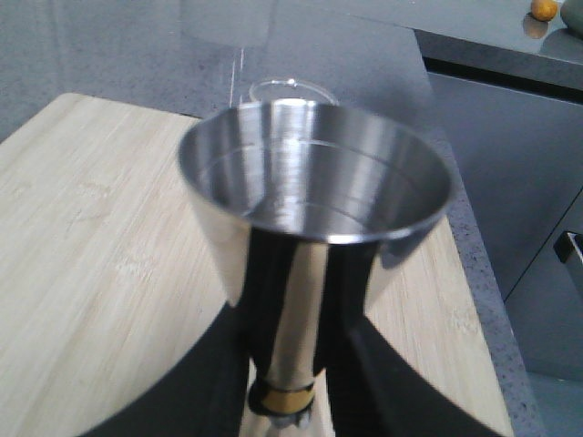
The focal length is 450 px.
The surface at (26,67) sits 394 millimeters from the camera.
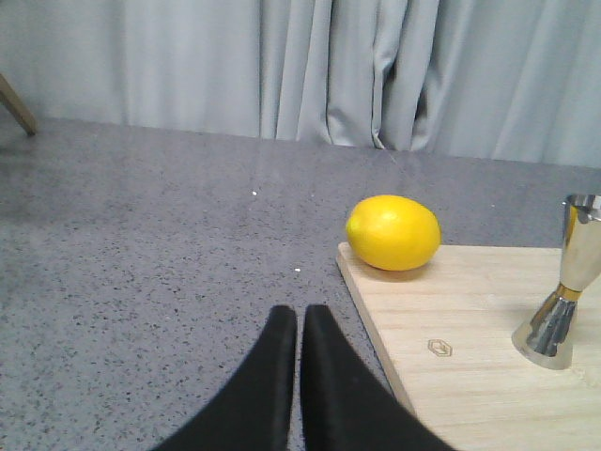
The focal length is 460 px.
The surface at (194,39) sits 654 millimeters from the camera.
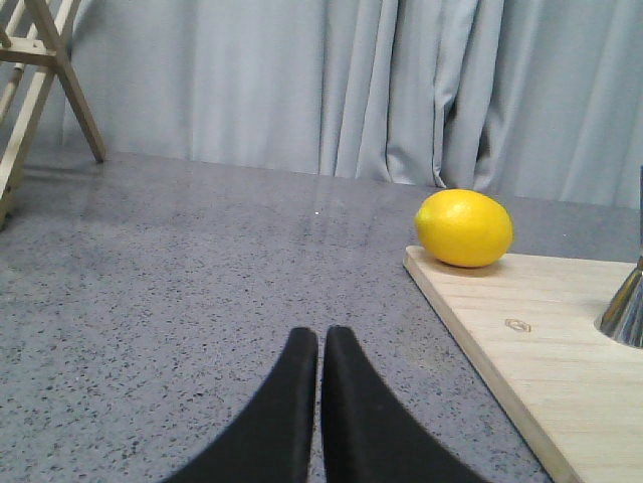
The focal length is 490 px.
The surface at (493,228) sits 393 millimeters from the camera.
